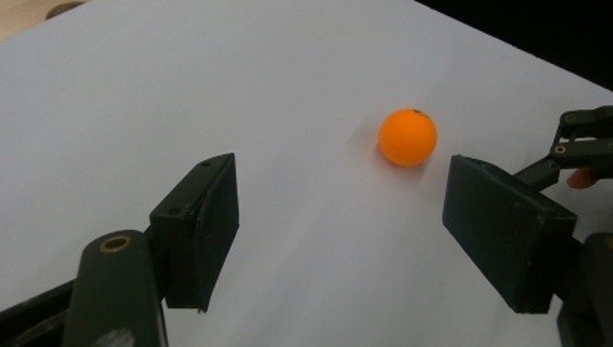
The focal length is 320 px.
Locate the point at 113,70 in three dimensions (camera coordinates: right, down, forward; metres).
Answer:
(-0.145, -0.078, 0.242)

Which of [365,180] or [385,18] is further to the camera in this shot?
[385,18]

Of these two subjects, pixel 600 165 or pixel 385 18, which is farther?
pixel 385 18

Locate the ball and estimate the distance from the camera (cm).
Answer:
(407,137), 21.2 cm

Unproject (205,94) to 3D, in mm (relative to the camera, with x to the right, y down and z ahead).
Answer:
(-77, -60, 244)

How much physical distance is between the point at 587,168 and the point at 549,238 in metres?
0.169

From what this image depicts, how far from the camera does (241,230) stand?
19.4 cm

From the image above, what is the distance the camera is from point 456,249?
210mm

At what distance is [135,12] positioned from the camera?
0.279 meters

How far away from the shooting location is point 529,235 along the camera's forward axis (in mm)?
72

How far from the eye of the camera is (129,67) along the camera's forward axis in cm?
24.6

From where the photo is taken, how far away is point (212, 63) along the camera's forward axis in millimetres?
263

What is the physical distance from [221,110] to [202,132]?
24 millimetres

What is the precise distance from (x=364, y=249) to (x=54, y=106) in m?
0.228

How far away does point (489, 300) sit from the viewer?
196mm

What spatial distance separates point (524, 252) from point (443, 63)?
28.1cm

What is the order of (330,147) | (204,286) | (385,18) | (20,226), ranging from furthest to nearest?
(385,18), (330,147), (20,226), (204,286)

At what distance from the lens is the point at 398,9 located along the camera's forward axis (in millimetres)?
345
